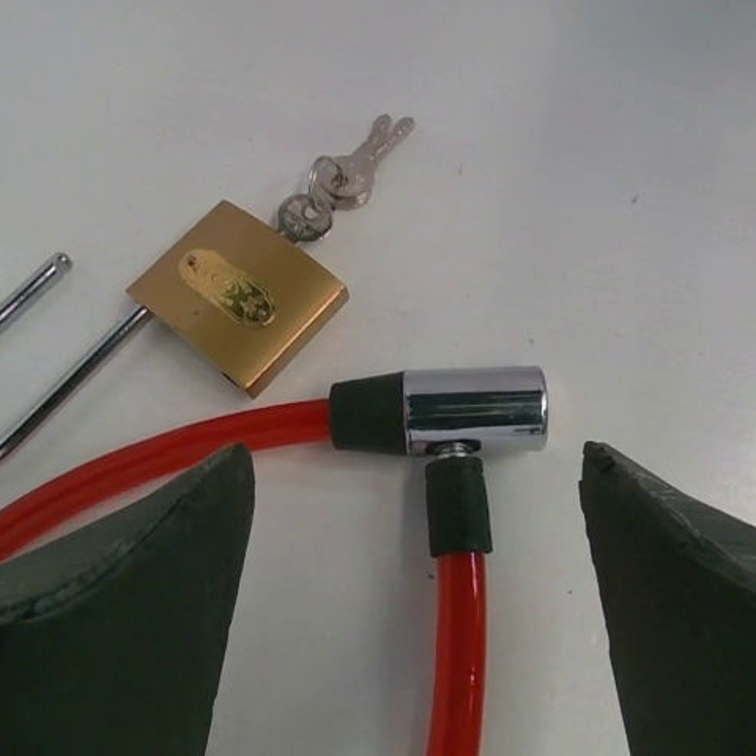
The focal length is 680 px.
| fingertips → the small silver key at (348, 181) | 0.128 m |
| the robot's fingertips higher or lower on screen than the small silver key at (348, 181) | lower |
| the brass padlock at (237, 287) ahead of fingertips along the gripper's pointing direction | 0.075 m |
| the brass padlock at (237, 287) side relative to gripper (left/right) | left |
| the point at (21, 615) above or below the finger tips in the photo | below |
